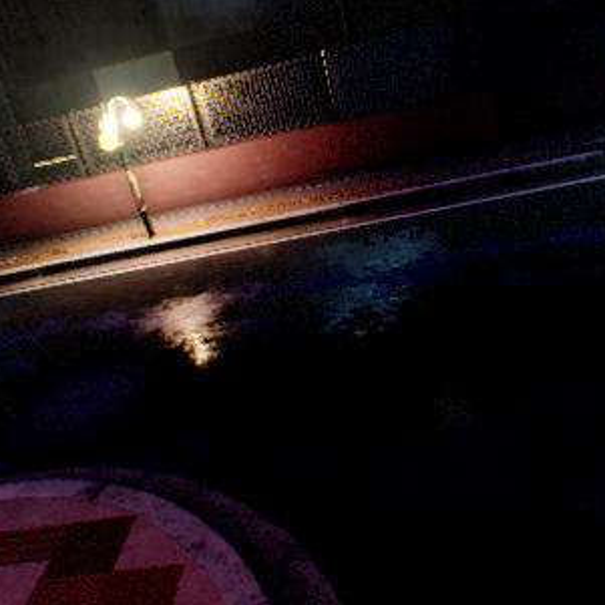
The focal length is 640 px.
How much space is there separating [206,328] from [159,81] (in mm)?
17440

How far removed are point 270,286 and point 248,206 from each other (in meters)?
3.80

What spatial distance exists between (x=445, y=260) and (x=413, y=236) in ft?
3.78

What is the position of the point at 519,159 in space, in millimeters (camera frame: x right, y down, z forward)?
(3583, -2374, 10547)

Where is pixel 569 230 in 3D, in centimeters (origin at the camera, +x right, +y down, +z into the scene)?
(332, -91, 795)

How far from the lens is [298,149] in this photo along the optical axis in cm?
1215

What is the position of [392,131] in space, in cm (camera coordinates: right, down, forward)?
(168, -319, 1185)

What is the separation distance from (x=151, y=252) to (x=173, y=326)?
3436 millimetres

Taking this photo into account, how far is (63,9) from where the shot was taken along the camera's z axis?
21.9 metres

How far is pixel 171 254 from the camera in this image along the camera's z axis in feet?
36.0

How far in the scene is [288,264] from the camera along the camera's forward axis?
363 inches

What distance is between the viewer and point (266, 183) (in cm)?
1249

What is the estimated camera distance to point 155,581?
3.97 meters

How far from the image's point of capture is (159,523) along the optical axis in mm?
4455

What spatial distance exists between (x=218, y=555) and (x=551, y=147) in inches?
361

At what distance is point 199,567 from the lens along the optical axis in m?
4.00

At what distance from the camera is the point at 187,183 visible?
41.4ft
